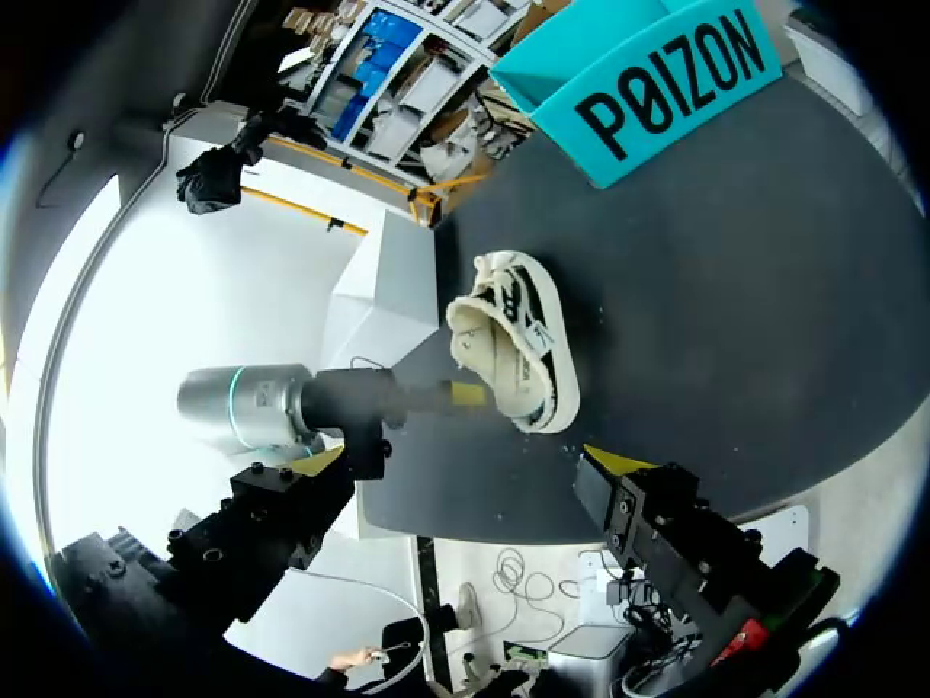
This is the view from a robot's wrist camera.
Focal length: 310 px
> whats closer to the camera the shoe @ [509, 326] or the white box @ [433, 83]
shoe
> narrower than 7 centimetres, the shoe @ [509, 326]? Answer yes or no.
No
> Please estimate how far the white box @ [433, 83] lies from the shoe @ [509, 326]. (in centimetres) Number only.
209.6
